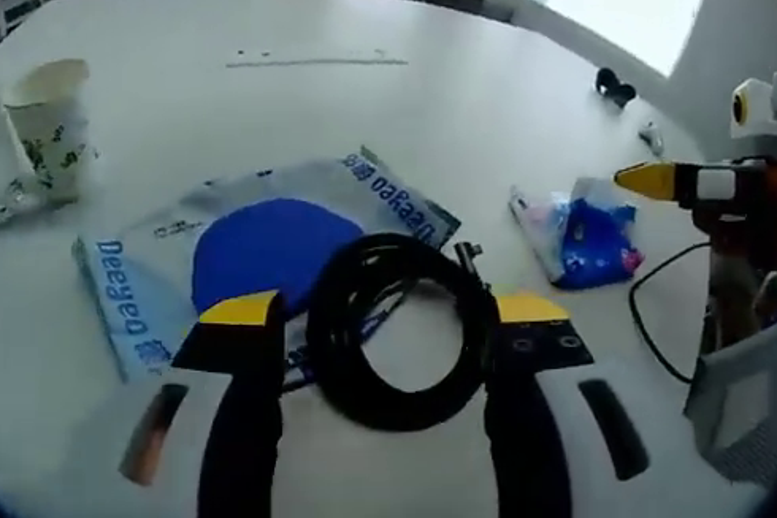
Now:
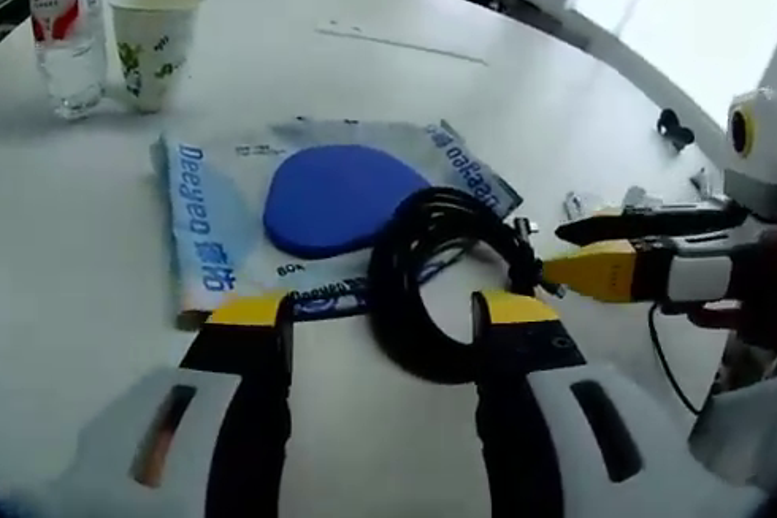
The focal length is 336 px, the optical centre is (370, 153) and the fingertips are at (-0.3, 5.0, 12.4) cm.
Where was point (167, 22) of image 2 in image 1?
[59, 110]
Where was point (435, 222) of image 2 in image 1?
[371, 268]
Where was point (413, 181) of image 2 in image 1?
[339, 227]
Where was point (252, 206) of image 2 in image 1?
[180, 291]
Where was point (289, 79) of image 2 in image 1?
[200, 133]
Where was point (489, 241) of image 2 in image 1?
[431, 276]
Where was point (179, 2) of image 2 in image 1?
[66, 85]
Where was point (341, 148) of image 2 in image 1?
[258, 206]
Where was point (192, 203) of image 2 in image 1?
[123, 303]
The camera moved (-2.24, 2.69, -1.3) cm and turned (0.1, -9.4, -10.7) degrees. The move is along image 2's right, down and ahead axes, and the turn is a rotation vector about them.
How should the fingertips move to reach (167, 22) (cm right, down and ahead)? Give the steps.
In image 1: (59, 110)
Lens distortion: large, but it has little effect on this depth
Corrected for the turn = (59, 110) rotated by (-0.1, 9.4, 10.7) degrees = (160, 70)
Shift in y = 70 - 22 = 48 px
Pixels from centre = 70 - 153 = -83 px
Depth = (focal length * move down - pixels from centre * move ahead) / shift = (336 * 2.69 - (-83) * (-1.3)) / 48 = (903.84 - 107.9) / 48 = 795.94 / 48 = 16.6 cm
Right of the camera ≈ -12.4 cm
Down from the camera ≈ -8.0 cm
Offset = (right, down, depth) - fingertips = (-12.4, -8.0, 16.6) - (-0.3, 5.0, 12.4) = (-12.1, -13.0, 4.2) cm
Would closing now pinch that exact spot? no
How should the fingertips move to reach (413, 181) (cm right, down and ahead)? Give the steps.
In image 1: (339, 227)
Lens distortion: small
Corrected for the turn = (339, 227) rotated by (-0.1, 9.4, 10.7) degrees = (381, 225)
Shift in y = 225 - 181 = 44 px
Pixels from centre = 225 - 153 = 72 px
Depth = (focal length * move down - pixels from centre * move ahead) / shift = (336 * 2.69 - 72 * (-1.3)) / 44 = (903.84 - (-93.6)) / 44 = 997.44 / 44 = 22.7 cm
Right of the camera = (x - centre x) * depth / focal length = (413 - 370) * 22.7 / 336 = 2.9 cm
Down from the camera = (y - centre y) * depth / focal length = (181 - 153) * 22.7 / 336 = 1.9 cm
Offset = (right, down, depth) - fingertips = (2.9, 1.9, 22.7) - (-0.3, 5.0, 12.4) = (3.2, -3.1, 10.3) cm
Would closing now pinch that exact spot? no
